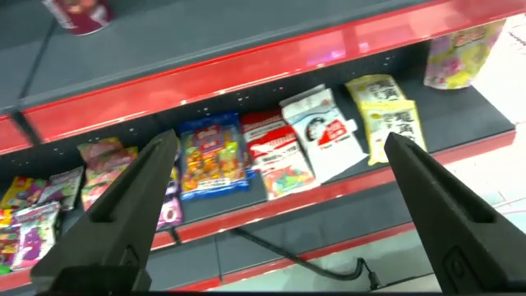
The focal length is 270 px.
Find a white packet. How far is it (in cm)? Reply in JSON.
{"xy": [313, 114], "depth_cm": 69.2}
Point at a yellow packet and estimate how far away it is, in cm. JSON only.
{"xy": [389, 116], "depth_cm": 69.6}
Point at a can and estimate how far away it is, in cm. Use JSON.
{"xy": [83, 16], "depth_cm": 34.2}
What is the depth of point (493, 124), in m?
0.678
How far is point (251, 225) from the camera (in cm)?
101.0
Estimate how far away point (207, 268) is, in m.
0.957
